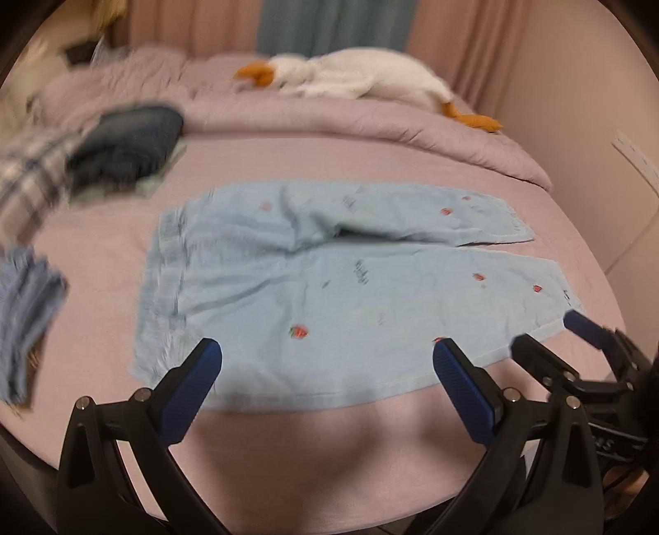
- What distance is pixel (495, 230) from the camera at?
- Roughly 17.2 in
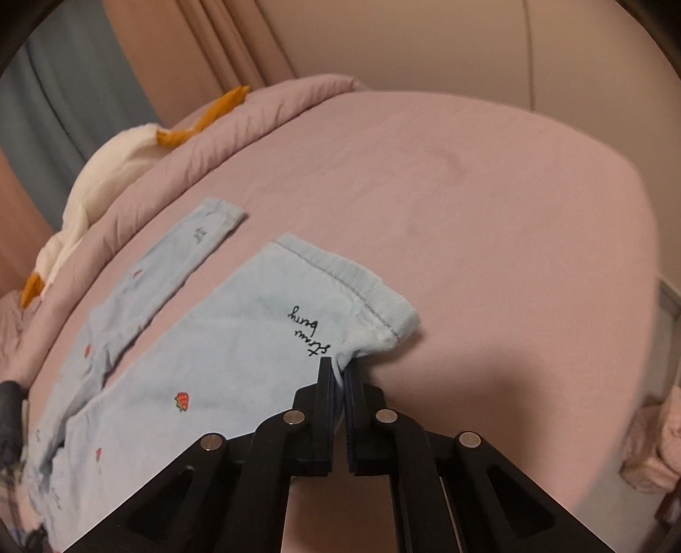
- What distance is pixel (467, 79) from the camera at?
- Roughly 20.7 in
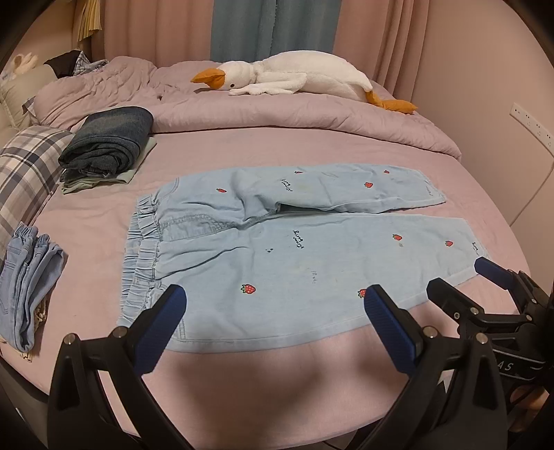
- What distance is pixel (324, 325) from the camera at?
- Roughly 8.7 in
